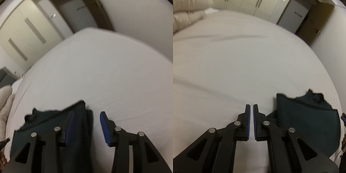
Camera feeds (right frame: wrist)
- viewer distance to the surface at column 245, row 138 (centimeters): 6.7
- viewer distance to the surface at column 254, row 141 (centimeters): 13.0
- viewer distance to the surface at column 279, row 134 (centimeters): 6.3
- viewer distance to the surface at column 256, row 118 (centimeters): 8.9
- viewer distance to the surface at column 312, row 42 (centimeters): 170.2
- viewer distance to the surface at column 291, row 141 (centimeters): 5.7
